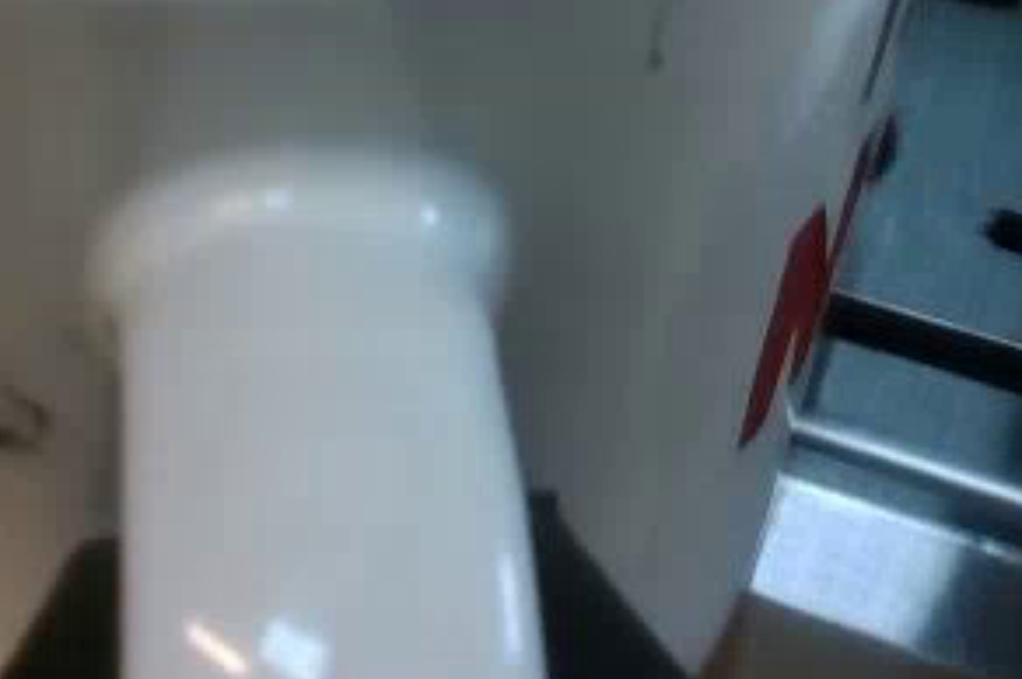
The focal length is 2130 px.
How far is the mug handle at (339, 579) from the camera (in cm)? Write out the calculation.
True size ≈ 1.7 cm
Endpoints: (121, 590), (534, 570)
Size in pixels = sqrt((534 - 121)^2 + (590 - 570)^2) = 413 px
Distance = focal length * true size / size in pixels = 2130 * 1.7 / 413 = 8.8 cm
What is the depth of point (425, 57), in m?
0.10
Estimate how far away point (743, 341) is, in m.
0.14
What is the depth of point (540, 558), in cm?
9.5
